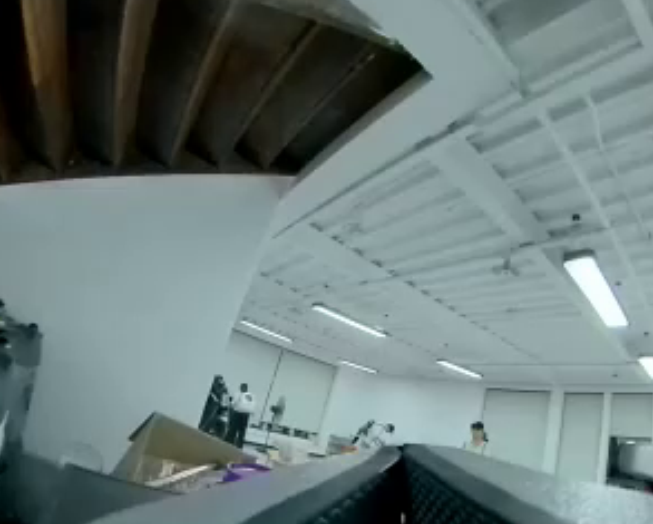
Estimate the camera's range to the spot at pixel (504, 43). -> 98.9 centimeters
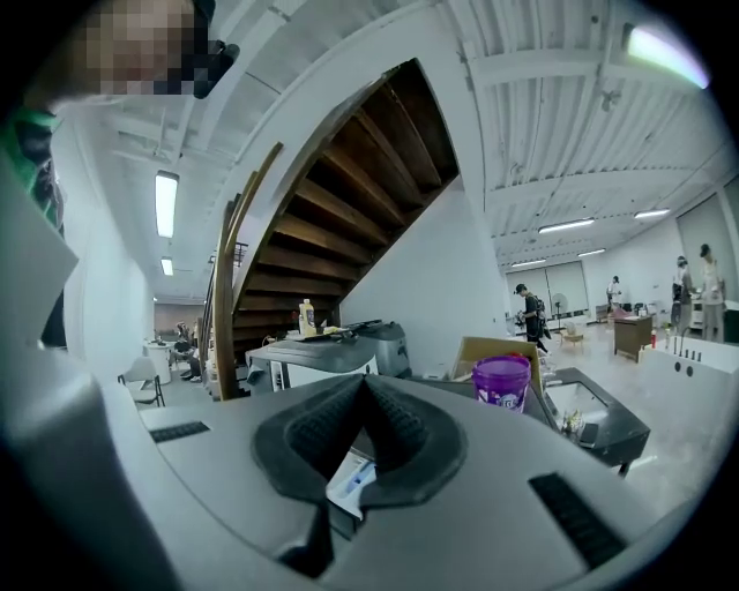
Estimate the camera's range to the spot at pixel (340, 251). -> 156.8 centimeters
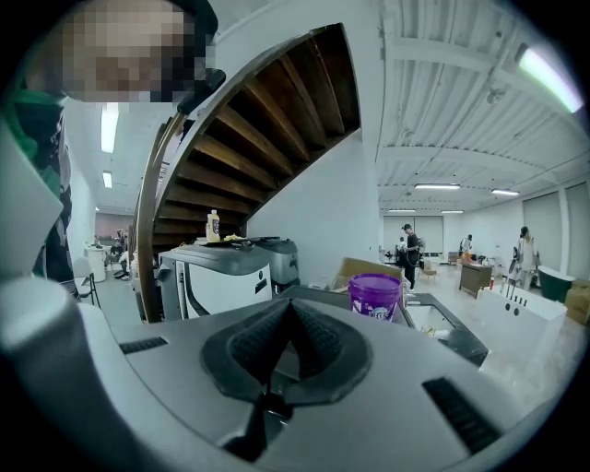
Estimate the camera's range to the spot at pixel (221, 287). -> 58.7 centimeters
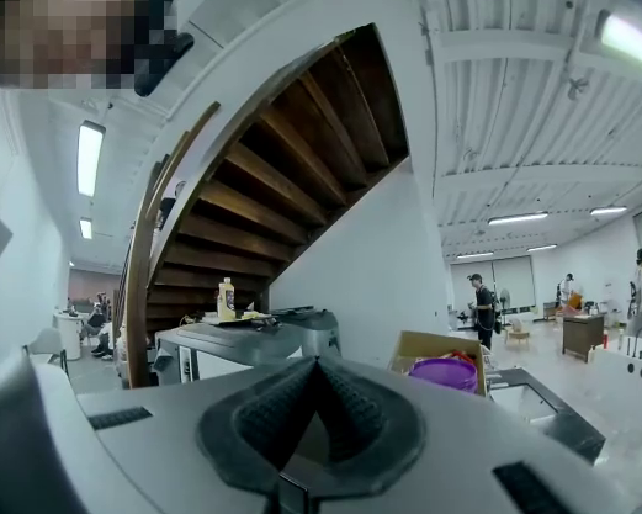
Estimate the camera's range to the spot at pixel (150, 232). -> 121.3 centimeters
